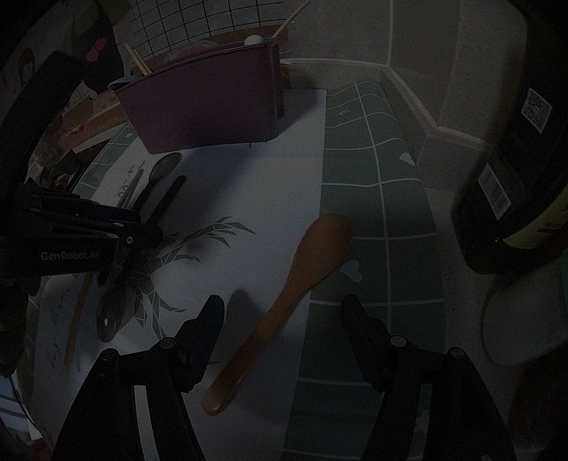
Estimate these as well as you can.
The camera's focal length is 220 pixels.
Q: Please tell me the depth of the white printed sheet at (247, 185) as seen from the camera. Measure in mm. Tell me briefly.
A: I'd say 183 millimeters.
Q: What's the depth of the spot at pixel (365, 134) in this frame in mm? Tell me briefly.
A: Around 191 millimeters.
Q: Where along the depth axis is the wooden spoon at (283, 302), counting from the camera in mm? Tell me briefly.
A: Close to 118 millimeters.
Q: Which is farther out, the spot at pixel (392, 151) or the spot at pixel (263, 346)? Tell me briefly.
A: That's the spot at pixel (392, 151).
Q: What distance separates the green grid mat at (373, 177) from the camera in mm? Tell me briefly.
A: 164 millimeters from the camera.
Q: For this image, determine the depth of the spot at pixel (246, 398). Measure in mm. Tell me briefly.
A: Approximately 91 millimeters.
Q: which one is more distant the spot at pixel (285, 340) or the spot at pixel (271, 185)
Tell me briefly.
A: The spot at pixel (271, 185) is further away.
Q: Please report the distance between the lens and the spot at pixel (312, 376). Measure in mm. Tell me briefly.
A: The spot at pixel (312, 376) sits about 97 millimeters away.
